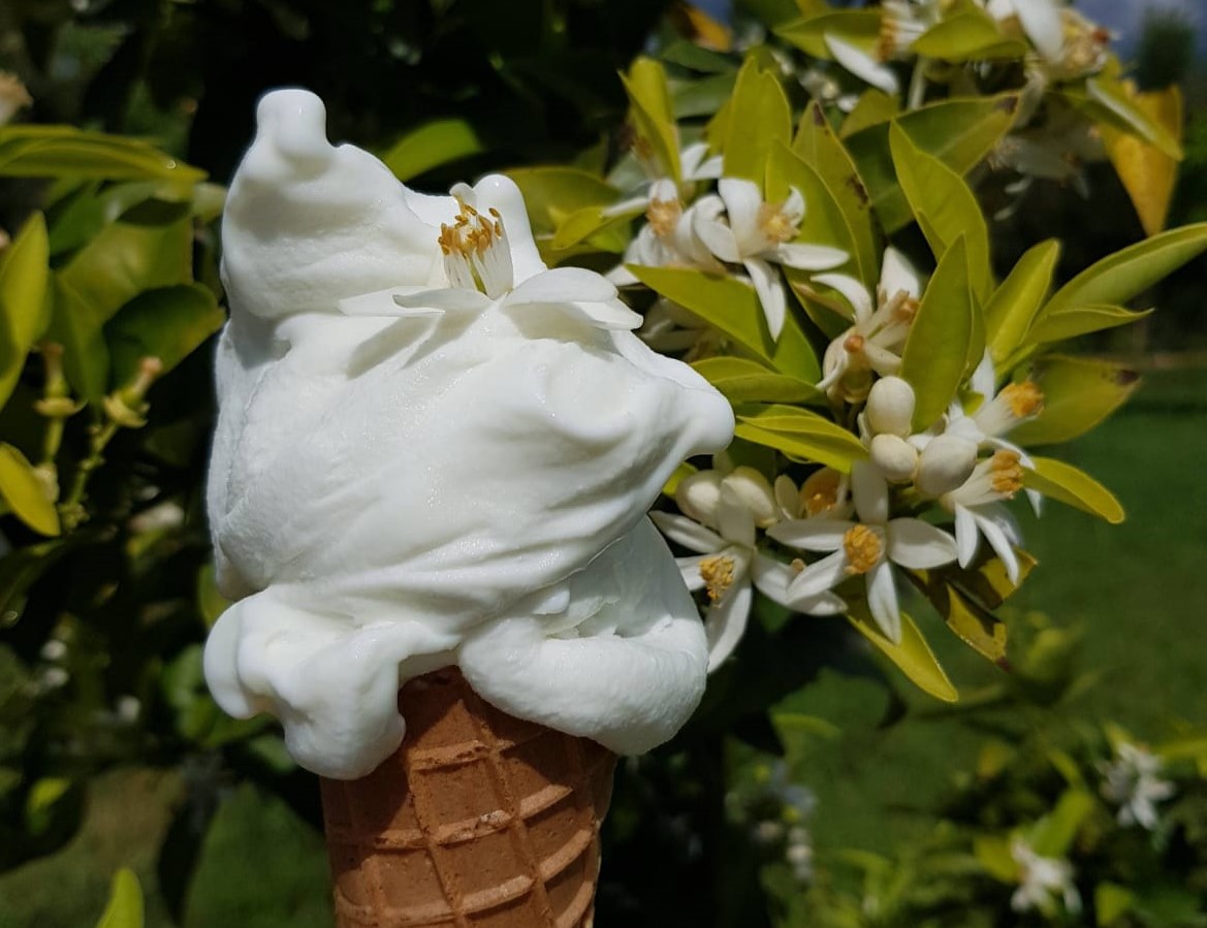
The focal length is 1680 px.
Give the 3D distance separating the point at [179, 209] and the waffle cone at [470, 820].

About 5.8 inches.

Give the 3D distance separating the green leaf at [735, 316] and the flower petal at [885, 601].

About 2.2 inches.

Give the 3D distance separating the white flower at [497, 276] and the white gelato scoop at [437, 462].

About 1.3 inches.

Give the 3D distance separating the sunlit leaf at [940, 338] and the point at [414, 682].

About 4.0 inches.

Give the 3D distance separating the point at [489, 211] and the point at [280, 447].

About 1.9 inches.

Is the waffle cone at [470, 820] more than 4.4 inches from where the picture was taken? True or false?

True.

